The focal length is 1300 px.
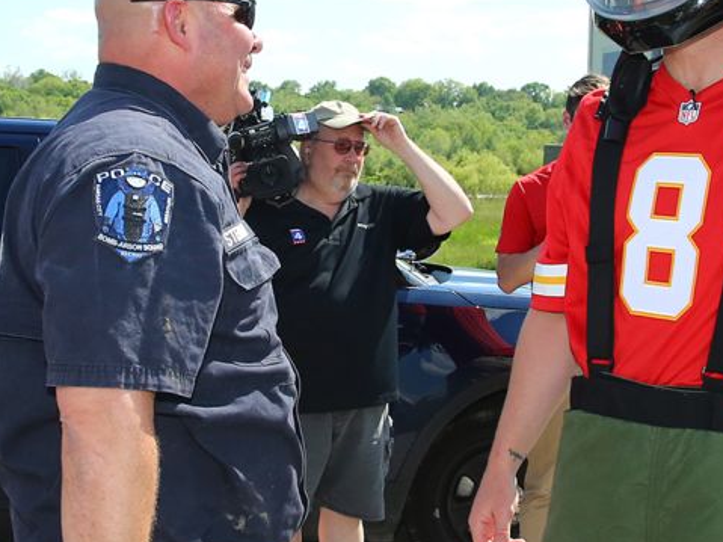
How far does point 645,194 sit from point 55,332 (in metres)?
1.20

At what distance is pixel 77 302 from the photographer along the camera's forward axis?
69.3 inches

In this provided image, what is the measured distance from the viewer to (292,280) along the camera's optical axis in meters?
4.44

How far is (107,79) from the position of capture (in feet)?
6.87

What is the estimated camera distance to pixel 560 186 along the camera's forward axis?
2711 millimetres

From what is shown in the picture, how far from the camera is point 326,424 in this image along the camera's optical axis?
4503 millimetres

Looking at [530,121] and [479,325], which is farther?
[530,121]

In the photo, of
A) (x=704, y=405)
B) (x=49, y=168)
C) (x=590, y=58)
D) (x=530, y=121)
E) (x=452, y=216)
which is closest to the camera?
(x=49, y=168)

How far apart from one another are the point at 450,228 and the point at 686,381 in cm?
224

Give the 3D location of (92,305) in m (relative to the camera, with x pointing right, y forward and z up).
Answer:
(-0.37, 1.76, -0.05)

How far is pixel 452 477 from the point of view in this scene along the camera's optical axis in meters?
5.36

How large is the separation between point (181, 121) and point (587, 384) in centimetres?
93

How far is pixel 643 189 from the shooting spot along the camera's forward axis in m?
2.49

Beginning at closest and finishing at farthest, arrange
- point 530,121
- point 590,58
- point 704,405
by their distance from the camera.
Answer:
point 704,405
point 590,58
point 530,121

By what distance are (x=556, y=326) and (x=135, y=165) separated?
119cm

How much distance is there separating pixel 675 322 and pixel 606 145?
0.38 m

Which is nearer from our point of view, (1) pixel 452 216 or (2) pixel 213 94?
(2) pixel 213 94

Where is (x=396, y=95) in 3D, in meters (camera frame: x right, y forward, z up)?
(1.25, 50.52, 6.68)

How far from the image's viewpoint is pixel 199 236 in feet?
6.09

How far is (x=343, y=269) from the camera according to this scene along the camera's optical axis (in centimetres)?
448

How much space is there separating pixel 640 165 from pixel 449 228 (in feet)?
6.88

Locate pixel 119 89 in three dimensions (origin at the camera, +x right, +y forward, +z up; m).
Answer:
(-0.39, 2.07, 0.29)

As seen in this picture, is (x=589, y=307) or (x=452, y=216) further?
(x=452, y=216)
